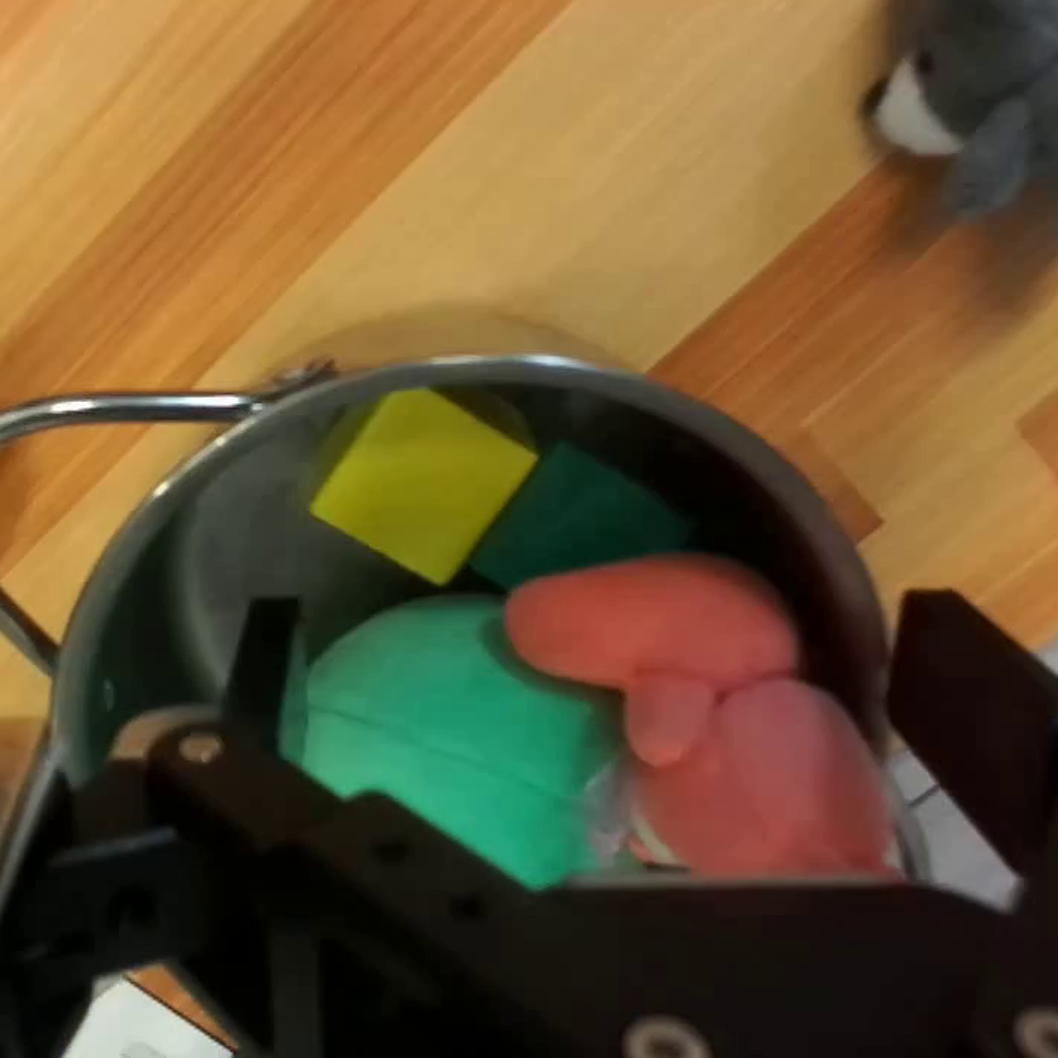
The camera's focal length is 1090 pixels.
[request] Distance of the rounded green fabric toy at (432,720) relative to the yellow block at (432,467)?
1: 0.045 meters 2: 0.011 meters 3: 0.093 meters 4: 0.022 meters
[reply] 1
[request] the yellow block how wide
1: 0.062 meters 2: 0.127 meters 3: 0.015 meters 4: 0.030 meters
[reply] 4
